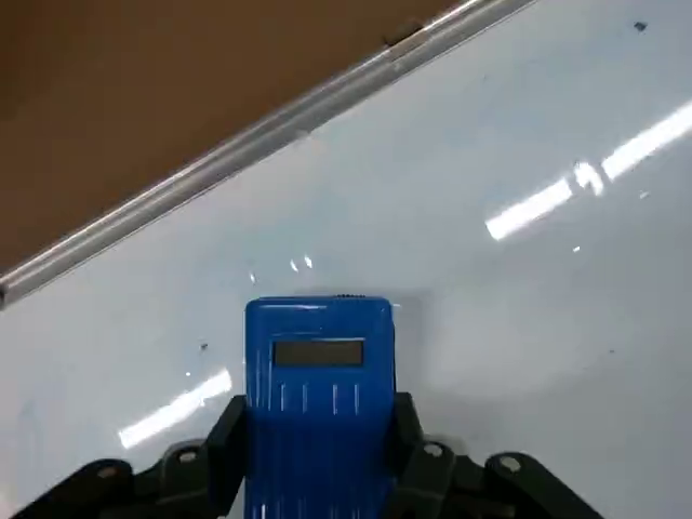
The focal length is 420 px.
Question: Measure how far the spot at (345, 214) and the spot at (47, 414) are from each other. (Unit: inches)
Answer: 6.9 inches or so.

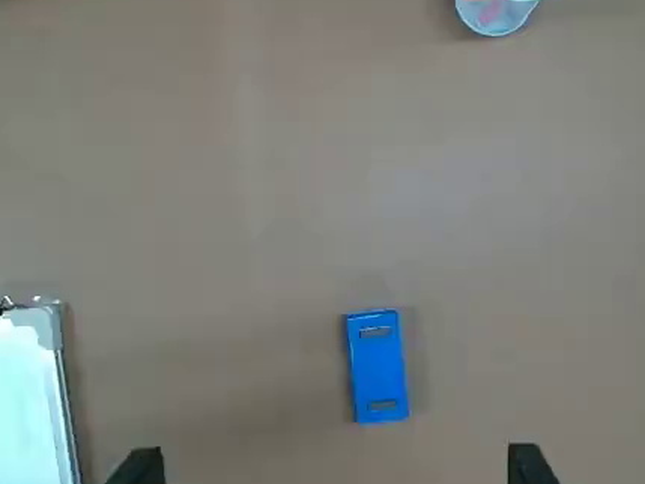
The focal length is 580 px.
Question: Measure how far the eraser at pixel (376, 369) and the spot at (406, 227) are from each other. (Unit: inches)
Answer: 5.8 inches or so.

